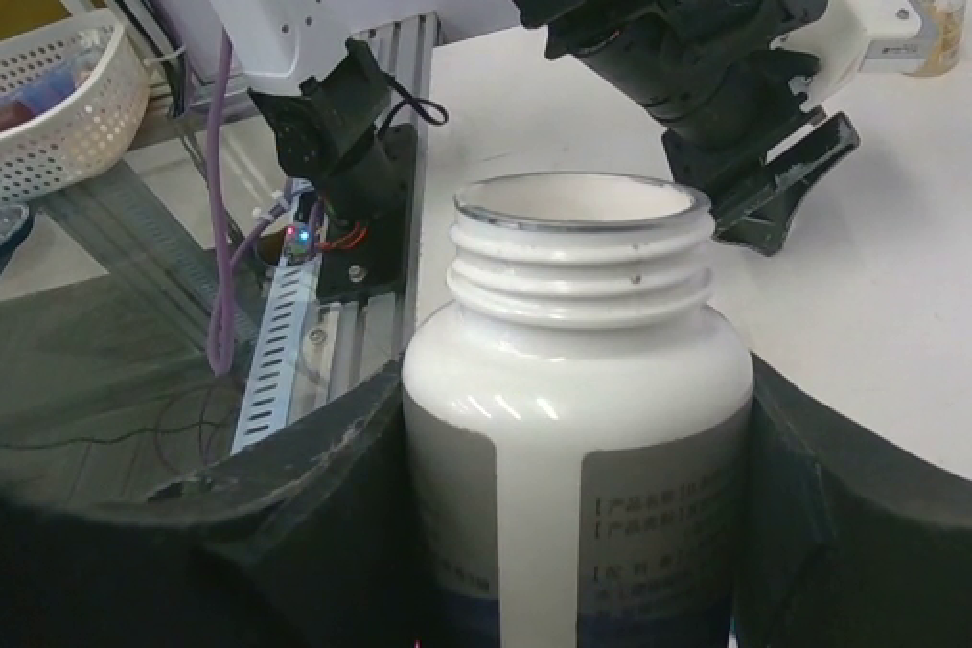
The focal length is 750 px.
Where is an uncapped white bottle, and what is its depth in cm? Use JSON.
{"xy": [581, 369], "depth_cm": 9.1}
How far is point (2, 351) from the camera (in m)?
0.868
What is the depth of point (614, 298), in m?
0.089
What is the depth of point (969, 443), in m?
0.385
